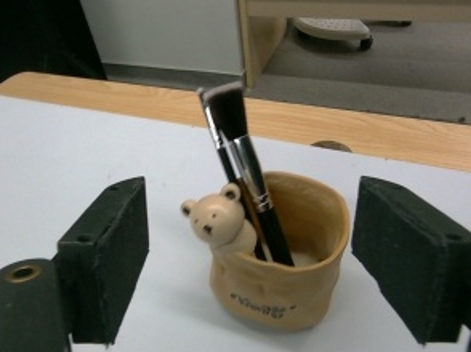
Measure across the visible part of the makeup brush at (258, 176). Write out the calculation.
Actual size: about 9.5 cm
Edge pixels: (220, 87), (284, 235)
Size in the image = sqrt((284 - 220)^2 + (235 - 87)^2) = 161 px
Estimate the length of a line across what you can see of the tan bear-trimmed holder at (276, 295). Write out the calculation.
Actual size: about 9.1 cm
Edge pixels: (258, 321), (305, 178)
Size in the image = sqrt((305 - 258)^2 + (321 - 178)^2) = 151 px
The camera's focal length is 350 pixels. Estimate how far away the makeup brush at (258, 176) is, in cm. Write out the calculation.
Depth = focal length * actual size / size in the image = 350 * 9.5 / 161 = 20.7 cm
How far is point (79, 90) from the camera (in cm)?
52.8
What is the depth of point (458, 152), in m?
0.339
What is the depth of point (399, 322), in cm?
21.6
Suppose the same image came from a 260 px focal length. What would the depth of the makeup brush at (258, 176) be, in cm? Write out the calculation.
Depth = focal length * actual size / size in the image = 260 * 9.5 / 161 = 15.3 cm
